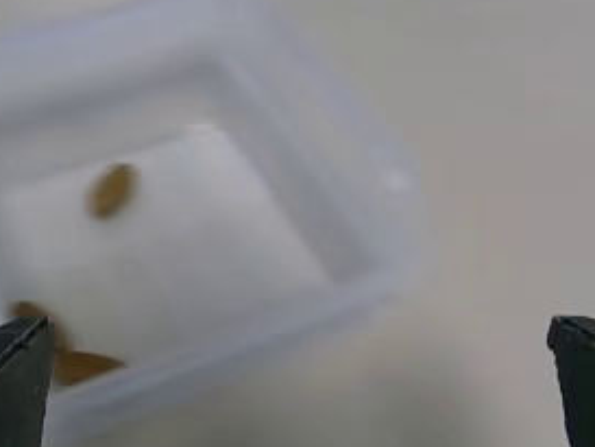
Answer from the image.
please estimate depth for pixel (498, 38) about 0.33 metres
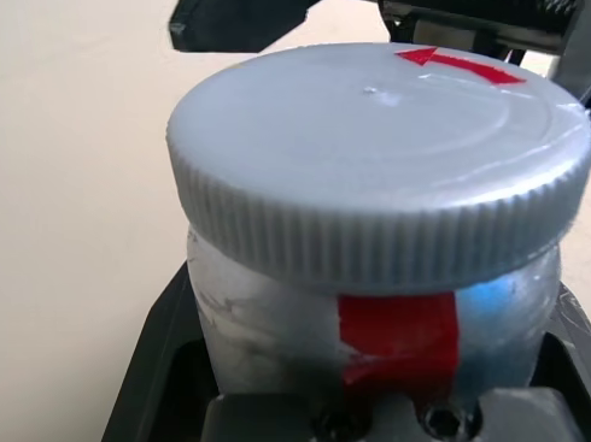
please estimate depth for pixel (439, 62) about 0.08 metres
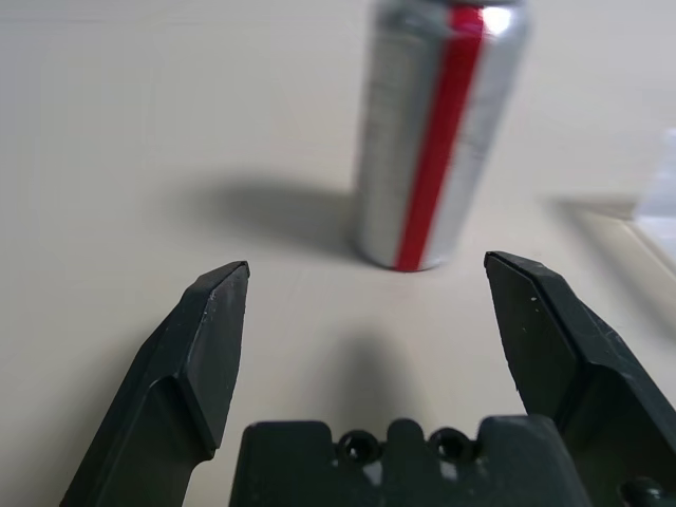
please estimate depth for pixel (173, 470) about 0.08 metres
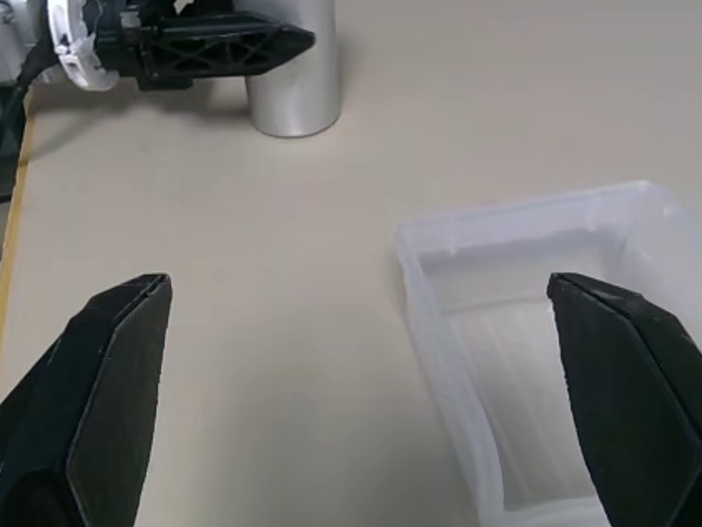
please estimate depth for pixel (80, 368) about 0.09 metres
